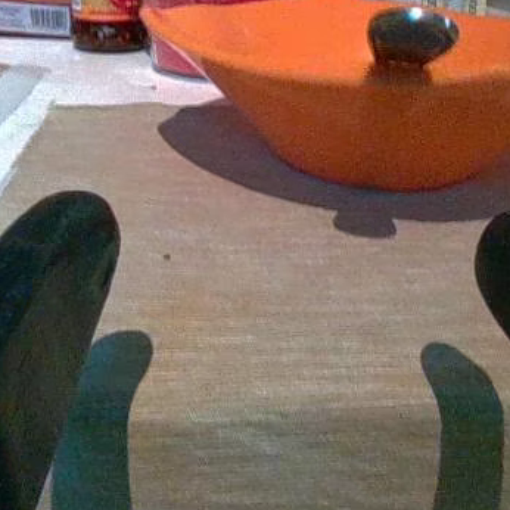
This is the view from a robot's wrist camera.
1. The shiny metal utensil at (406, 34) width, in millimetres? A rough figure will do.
20mm.
